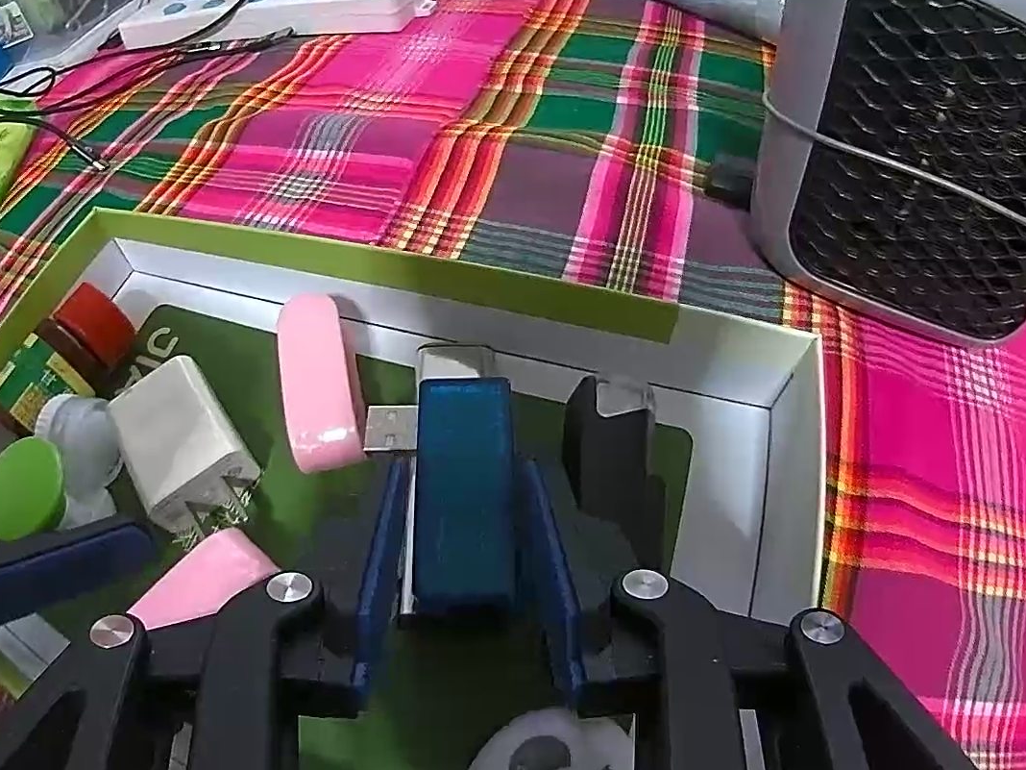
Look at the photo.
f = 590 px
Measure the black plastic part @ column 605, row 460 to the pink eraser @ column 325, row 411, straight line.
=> About 2.7 inches.
